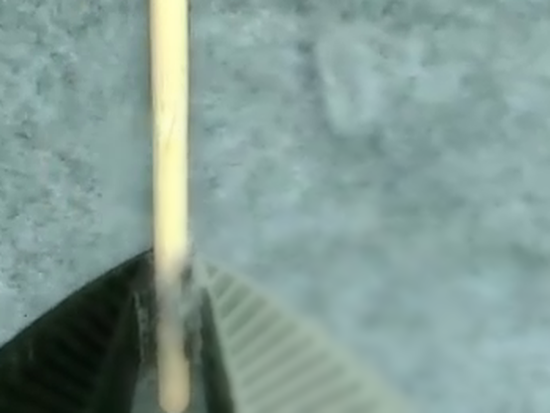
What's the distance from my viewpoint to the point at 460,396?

roughly 0.162 metres

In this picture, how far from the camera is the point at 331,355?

roughly 0.104 metres

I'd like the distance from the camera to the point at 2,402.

roughly 0.091 metres

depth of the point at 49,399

roughly 0.094 metres

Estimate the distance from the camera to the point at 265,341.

roughly 0.108 metres

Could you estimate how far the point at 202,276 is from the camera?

roughly 0.125 metres

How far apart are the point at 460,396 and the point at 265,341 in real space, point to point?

roughly 0.071 metres

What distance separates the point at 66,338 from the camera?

roughly 0.106 metres

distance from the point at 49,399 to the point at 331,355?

roughly 0.039 metres

